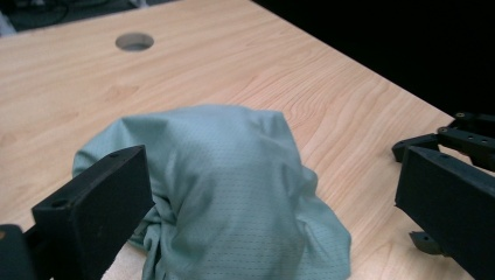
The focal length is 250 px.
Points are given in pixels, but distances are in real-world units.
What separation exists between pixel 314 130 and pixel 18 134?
288 mm

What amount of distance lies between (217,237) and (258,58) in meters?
0.29

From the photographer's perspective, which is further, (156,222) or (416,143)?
(416,143)

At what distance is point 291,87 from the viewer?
32.8 centimetres

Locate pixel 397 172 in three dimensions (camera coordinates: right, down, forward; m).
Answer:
(0.156, 0.033, 0.262)

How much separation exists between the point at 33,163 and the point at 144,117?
124 mm

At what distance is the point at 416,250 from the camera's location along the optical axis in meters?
0.21

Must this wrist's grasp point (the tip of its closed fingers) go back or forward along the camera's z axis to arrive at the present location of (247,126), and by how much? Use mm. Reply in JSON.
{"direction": "forward", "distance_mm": 64}

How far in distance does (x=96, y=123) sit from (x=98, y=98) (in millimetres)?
37

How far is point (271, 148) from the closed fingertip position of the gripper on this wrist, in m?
0.06

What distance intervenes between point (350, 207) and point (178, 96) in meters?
0.21

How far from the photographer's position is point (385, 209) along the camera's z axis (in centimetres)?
23.2

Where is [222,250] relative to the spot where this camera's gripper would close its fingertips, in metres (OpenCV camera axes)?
(-0.022, 0.047, 0.012)

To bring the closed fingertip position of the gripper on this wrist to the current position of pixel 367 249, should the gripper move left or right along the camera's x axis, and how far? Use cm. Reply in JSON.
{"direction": "right", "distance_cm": 8.8}

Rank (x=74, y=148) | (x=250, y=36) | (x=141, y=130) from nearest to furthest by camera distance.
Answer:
(x=141, y=130), (x=74, y=148), (x=250, y=36)

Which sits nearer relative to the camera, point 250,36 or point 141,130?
point 141,130

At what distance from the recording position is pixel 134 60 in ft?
1.05

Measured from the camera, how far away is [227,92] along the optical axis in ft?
1.00

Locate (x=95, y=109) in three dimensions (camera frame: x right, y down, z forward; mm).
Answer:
(-157, -32, 259)

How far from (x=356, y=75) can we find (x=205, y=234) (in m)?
0.34

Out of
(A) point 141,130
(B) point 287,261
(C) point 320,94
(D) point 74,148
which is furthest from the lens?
(C) point 320,94

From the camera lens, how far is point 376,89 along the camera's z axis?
354mm

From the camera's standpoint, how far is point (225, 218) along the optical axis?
0.13 meters

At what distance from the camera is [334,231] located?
0.18 meters

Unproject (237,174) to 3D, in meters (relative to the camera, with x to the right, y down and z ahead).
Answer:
(-0.006, 0.019, 0.141)

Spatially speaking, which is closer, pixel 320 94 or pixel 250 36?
pixel 320 94

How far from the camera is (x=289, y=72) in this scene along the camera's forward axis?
0.35 m
